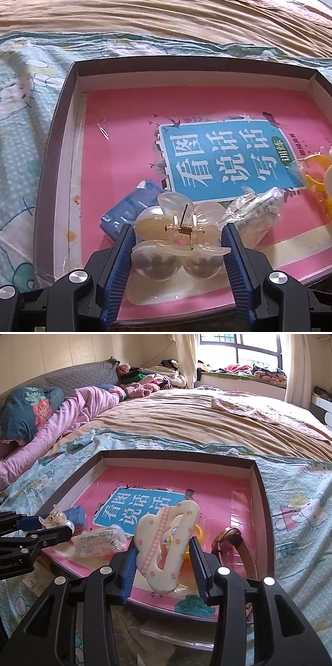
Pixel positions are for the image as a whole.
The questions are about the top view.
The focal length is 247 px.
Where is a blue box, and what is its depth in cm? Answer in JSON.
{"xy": [128, 209], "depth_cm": 14.1}
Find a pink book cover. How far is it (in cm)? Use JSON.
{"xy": [214, 125], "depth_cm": 22.8}
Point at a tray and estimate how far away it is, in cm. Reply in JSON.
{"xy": [56, 173], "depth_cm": 15.5}
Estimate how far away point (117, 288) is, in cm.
8.0
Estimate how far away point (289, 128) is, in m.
0.242
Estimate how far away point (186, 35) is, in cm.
36.0
